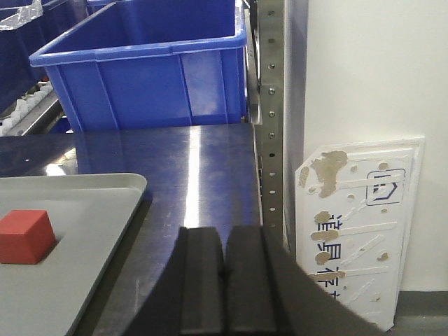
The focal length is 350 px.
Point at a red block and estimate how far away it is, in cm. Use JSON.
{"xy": [24, 236], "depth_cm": 29.9}
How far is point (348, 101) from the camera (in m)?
0.766
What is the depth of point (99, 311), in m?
0.271
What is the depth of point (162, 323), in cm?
7.1
